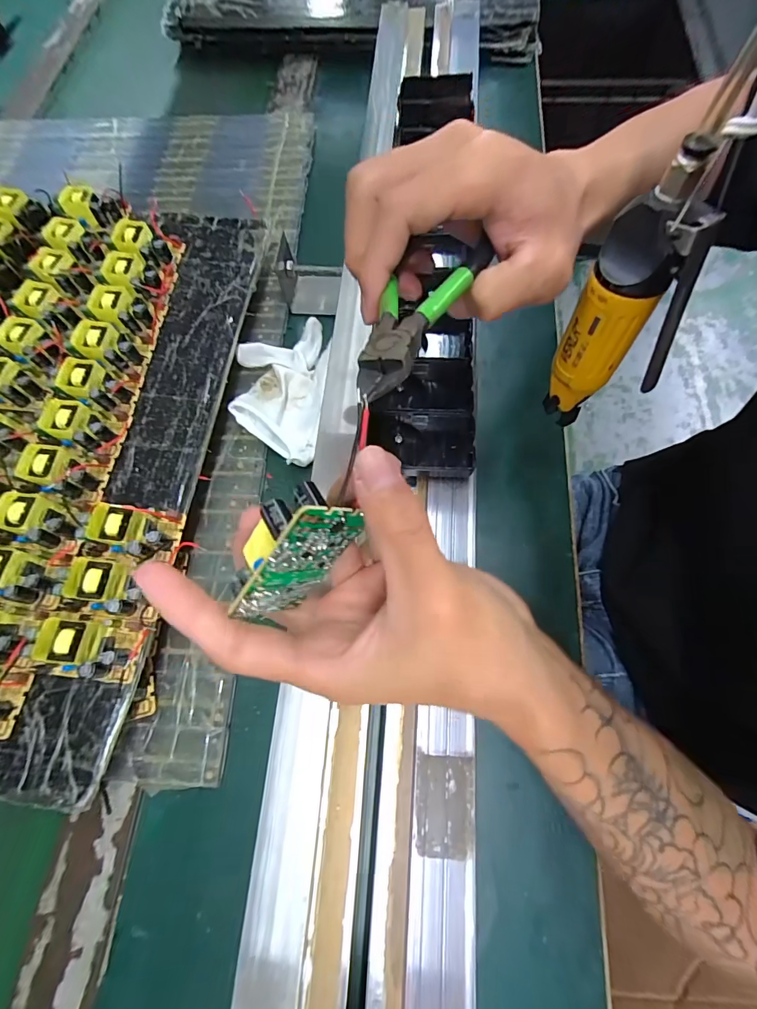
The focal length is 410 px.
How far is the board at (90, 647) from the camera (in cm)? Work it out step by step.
Endpoints: (32, 642), (147, 656)
Real span ≈ 7.1 cm
Span in pixels = √((147 - 32)² + (656 - 642)²) = 116 px
Distance from the camera = focal length · real span / span in pixels = 410 · 7.1 / 116 = 25.1 cm
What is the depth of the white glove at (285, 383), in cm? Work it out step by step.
Endpoints: (310, 317), (288, 463)
Real span ≈ 12.7 cm
Span in pixels = √((310 - 288)² + (463 - 317)²) = 148 px
Distance from the camera = focal length · real span / span in pixels = 410 · 12.7 / 148 = 35.2 cm
